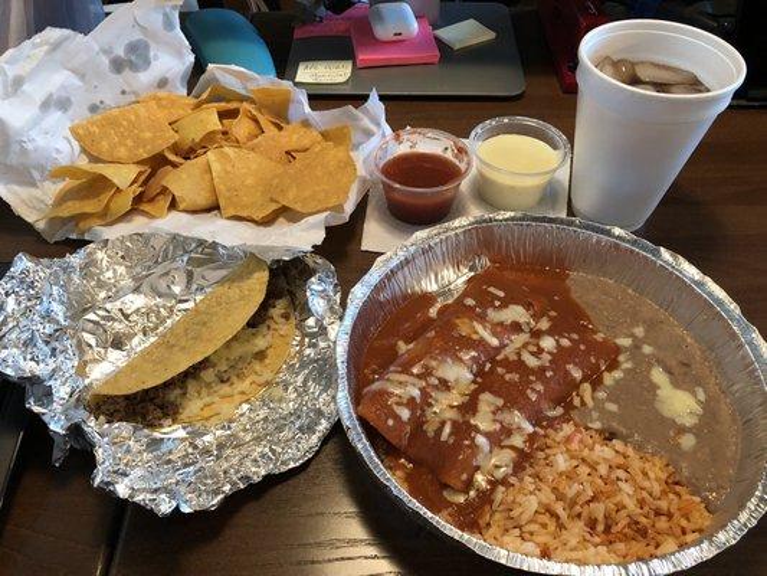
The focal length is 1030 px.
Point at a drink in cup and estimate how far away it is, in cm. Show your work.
Pixel: (643, 113)
Edge pixels: (592, 219), (685, 26)
Size in pixels = √((685 − 592)² + (219 − 26)²) = 214 px
Real size ≈ 13.5 cm
Depth = focal length × real size / size in pixels = 1030 × 13.5 / 214 = 65.0 cm
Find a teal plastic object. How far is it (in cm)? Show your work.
Pixel: (228, 41)
Edge pixels: (184, 19), (274, 65)
Size in pixels = √((274 − 184)² + (65 − 19)²) = 101 px
Real size ≈ 8.0 cm
Depth = focal length × real size / size in pixels = 1030 × 8.0 / 101 = 81.6 cm
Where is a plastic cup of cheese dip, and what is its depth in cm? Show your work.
Pixel: (515, 160)
Edge pixels: (481, 196), (548, 124)
Size in pixels = √((548 − 481)² + (196 − 124)²) = 98 px
Real size ≈ 6.8 cm
Depth = focal length × real size / size in pixels = 1030 × 6.8 / 98 = 71.5 cm
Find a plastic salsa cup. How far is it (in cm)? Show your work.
Pixel: (420, 173)
Edge pixels: (403, 221), (438, 130)
Size in pixels = √((438 − 403)² + (221 − 130)²) = 97 px
Real size ≈ 6.6 cm
Depth = focal length × real size / size in pixels = 1030 × 6.6 / 97 = 70.1 cm
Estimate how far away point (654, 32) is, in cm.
66.2
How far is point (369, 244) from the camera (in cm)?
69.0
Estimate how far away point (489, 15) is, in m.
0.897
